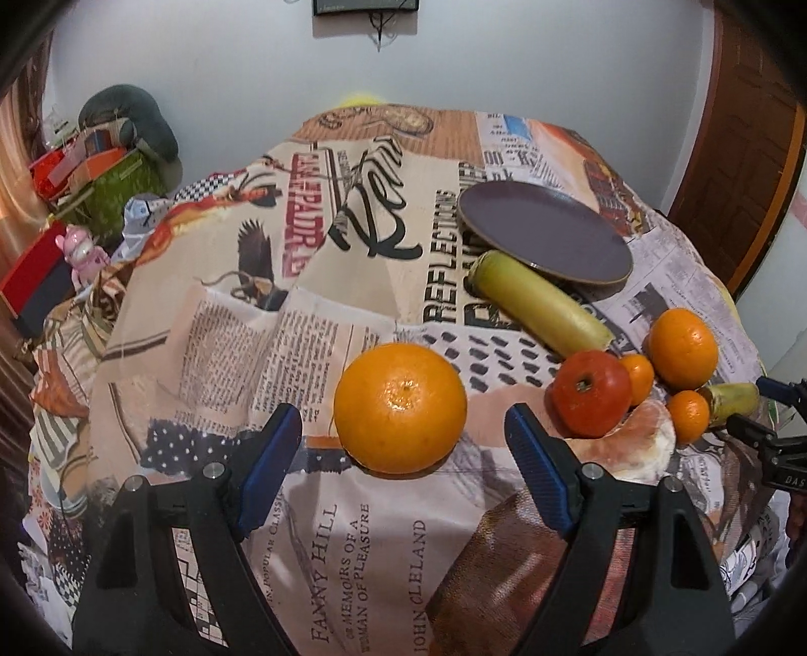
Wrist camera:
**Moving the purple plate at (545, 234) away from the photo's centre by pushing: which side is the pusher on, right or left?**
left

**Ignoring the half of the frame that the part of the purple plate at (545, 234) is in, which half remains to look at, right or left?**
left

